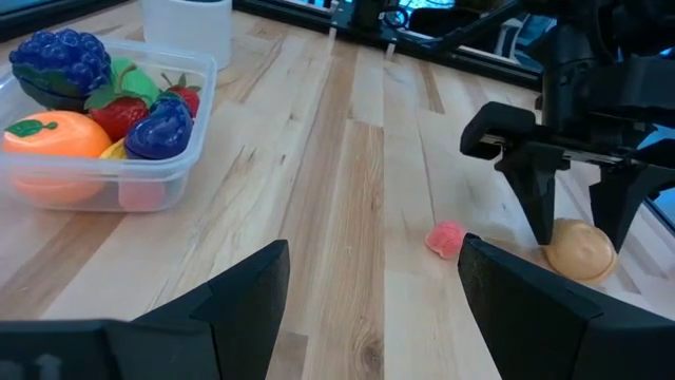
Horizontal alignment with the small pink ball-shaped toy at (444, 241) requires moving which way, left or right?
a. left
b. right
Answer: b. right
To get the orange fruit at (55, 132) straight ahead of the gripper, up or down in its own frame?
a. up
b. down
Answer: a. up
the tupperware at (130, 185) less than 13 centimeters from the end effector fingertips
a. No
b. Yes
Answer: a. No
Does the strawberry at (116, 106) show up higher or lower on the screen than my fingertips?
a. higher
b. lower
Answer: a. higher
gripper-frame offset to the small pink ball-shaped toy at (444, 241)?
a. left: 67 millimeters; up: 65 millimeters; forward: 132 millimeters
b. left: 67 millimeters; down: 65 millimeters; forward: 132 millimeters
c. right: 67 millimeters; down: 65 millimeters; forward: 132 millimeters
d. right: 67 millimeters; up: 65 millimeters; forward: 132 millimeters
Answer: c. right: 67 millimeters; down: 65 millimeters; forward: 132 millimeters
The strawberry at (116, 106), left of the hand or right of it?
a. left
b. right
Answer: a. left
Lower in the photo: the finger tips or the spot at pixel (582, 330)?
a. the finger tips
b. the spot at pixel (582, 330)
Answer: b. the spot at pixel (582, 330)
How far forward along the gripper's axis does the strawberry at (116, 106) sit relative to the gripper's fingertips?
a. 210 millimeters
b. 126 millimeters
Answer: b. 126 millimeters
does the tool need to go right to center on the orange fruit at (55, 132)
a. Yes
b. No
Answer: b. No
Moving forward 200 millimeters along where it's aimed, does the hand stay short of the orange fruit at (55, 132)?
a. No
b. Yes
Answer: a. No
